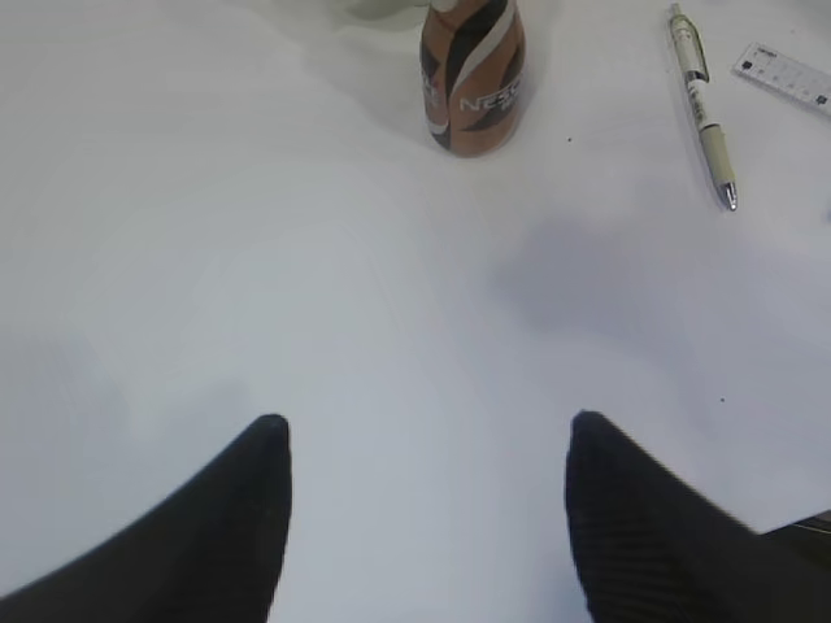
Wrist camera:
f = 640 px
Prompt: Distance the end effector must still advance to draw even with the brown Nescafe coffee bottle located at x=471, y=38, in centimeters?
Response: ~22.2 cm

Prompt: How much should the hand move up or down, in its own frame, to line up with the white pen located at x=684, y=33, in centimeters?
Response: up by 7.9 cm

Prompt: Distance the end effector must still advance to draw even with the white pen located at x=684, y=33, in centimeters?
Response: ~34.7 cm

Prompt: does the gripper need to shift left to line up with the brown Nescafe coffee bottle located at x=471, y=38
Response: no

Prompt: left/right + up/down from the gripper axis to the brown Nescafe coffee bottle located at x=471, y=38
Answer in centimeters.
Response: right by 2.2 cm and up by 7.5 cm

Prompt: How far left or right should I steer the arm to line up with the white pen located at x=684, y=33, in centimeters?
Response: right by 16.9 cm

